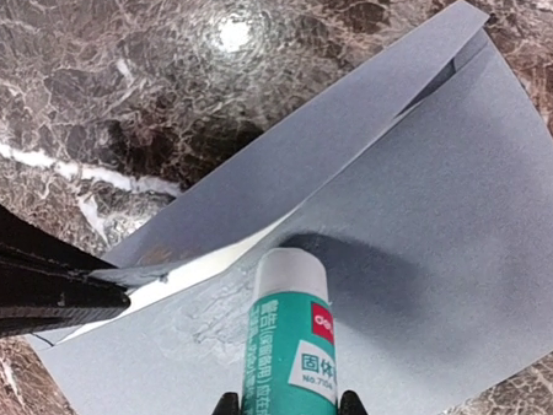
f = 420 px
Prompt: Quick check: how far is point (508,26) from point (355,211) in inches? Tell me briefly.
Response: Taking depth into account, point (508,26) and point (355,211) are 2.9 in apart.

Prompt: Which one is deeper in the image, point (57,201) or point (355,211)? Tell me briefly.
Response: Of point (355,211) and point (57,201), the camera is farther from point (57,201).

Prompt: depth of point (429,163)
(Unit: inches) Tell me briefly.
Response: Point (429,163) has a depth from the camera of 4.5 in.

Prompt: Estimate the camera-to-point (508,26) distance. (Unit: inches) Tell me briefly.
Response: Seen from the camera, point (508,26) lies at a depth of 4.0 in.

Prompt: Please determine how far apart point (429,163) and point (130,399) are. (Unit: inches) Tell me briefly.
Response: In the real scene, point (429,163) and point (130,399) are separated by 5.9 in, point to point.

